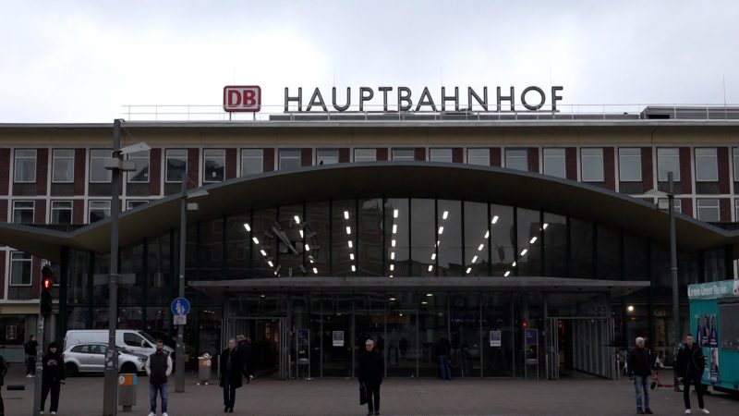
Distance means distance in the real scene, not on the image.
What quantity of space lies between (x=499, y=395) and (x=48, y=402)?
40.8 ft

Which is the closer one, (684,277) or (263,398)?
(263,398)

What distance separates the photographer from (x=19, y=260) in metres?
54.5

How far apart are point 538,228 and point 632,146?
15.2 meters

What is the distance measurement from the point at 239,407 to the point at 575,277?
19.8 m

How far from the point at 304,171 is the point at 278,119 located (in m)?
21.5

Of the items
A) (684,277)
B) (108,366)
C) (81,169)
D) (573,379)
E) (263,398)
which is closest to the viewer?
(108,366)

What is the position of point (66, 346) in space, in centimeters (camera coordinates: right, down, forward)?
(-1235, 562, 3806)

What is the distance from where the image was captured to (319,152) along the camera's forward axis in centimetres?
5281

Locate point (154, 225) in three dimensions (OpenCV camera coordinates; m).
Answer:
(-9.04, 0.72, 39.38)

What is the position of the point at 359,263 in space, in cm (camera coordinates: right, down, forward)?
(-40, 233, 3897)

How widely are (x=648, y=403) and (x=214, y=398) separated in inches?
469

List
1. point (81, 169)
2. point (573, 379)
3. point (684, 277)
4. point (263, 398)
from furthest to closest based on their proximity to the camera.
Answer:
point (81, 169), point (684, 277), point (573, 379), point (263, 398)

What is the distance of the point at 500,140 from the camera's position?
52625 millimetres

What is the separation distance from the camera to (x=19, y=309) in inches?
2137

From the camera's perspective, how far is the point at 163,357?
20.5 metres

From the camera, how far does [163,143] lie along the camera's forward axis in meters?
52.6

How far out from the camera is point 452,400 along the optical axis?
24828mm

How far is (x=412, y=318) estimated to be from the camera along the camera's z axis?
118 ft

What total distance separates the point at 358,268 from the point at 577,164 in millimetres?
18619

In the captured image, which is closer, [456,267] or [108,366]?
[108,366]

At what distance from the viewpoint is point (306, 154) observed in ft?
173
